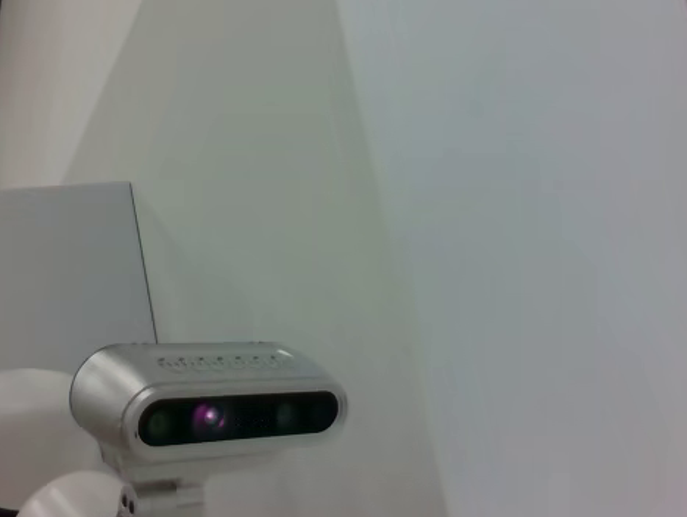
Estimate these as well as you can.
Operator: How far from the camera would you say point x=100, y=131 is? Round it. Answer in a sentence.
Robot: Seen from the camera, point x=100, y=131 lies at a depth of 2.5 meters.
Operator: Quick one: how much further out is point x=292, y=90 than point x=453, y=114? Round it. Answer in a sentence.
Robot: Compared with point x=453, y=114, point x=292, y=90 is farther from the lens by 0.6 meters.
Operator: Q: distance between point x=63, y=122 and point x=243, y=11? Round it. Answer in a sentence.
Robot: The segment joining point x=63, y=122 and point x=243, y=11 has a length of 1.6 meters.
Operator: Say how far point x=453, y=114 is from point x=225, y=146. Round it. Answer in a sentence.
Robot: The real-world distance between point x=453, y=114 and point x=225, y=146 is approximately 0.9 meters.
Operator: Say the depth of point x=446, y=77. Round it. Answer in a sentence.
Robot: Point x=446, y=77 has a depth from the camera of 0.8 meters.
